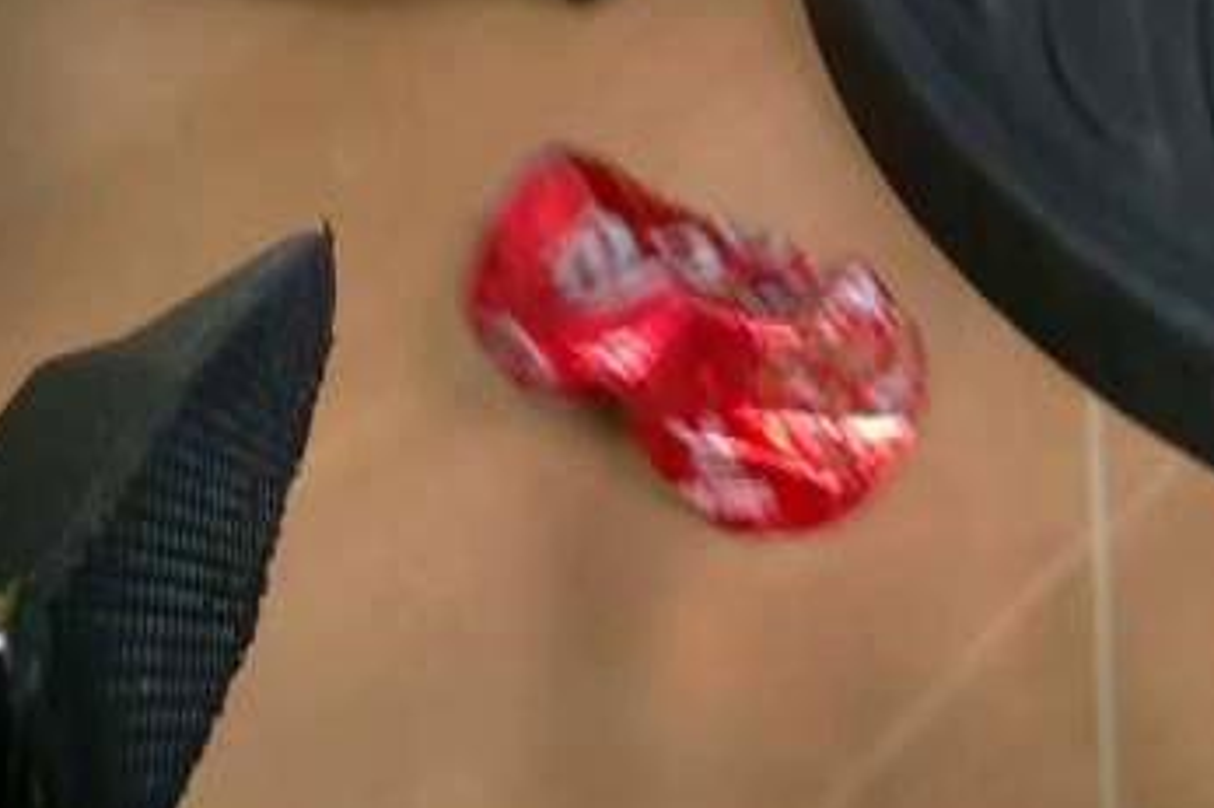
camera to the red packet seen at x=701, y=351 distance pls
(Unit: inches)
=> 10.8
